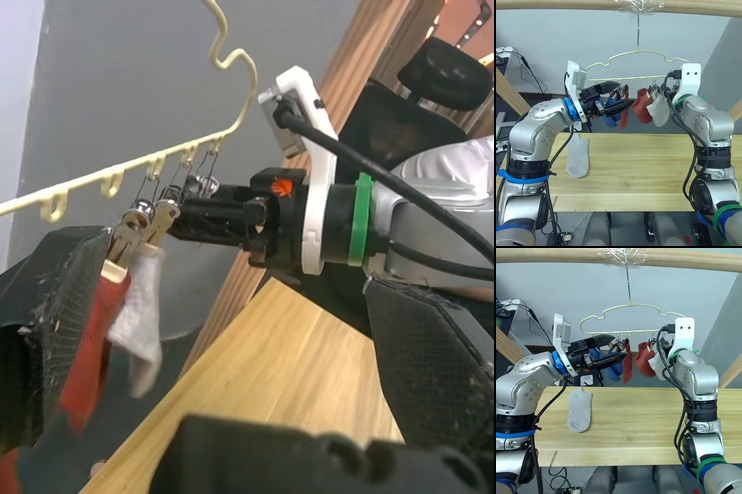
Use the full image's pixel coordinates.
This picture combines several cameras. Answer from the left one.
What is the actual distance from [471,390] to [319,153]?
0.561 ft

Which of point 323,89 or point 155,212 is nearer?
point 155,212

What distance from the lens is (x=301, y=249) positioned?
0.23 metres

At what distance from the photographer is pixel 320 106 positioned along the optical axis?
218 mm

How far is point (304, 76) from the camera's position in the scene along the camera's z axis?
0.686ft

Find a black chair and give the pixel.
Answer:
[447,72]

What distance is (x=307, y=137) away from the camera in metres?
0.20

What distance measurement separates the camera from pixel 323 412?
489 millimetres

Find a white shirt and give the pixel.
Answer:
(462, 175)

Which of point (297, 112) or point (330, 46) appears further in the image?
point (330, 46)

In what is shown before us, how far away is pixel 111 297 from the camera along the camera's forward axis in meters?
0.23

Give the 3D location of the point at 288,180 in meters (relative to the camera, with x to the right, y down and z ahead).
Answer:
(0.023, -0.038, 0.235)

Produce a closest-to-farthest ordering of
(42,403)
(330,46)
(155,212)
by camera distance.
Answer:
1. (42,403)
2. (155,212)
3. (330,46)

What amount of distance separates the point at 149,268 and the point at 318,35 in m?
0.38

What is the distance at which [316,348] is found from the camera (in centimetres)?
60.5

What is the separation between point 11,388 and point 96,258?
35 millimetres

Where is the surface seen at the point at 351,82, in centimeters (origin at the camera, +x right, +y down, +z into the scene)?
(11.2, -17.8, 44.6)

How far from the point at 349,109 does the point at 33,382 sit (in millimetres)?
457

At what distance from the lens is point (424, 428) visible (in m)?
0.08
